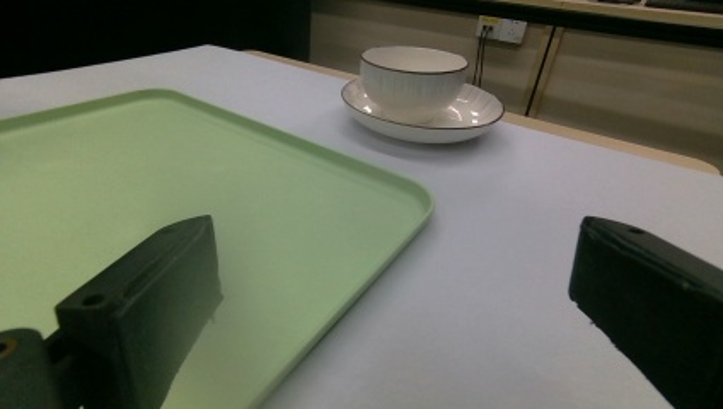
Measured from the camera, the bowl at (x=413, y=77) is 14 inches away.
The camera is separated from the point at (x=156, y=249) by 3 inches.
The point at (x=404, y=21) lies at roughly 60 inches from the camera.
The distance of the bowl at (x=413, y=77) from the tray at (x=171, y=171) is about 9 inches.
Between the tray at (x=171, y=171) and the point at (x=137, y=24), the nearer to the camera turns out to be the tray at (x=171, y=171).
In this photo, of the point at (x=19, y=115) and the point at (x=355, y=241), the one closer to the camera is the point at (x=355, y=241).
